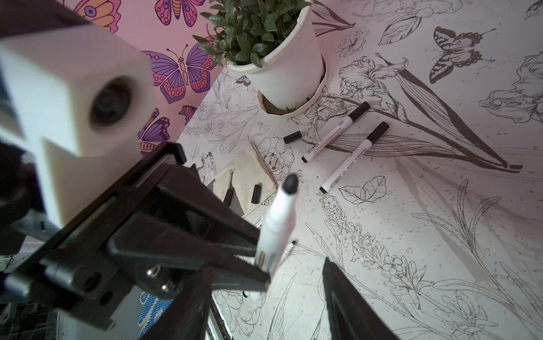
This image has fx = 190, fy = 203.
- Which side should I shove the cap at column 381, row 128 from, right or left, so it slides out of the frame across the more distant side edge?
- Right.
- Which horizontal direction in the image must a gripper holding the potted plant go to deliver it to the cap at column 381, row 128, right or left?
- Right.
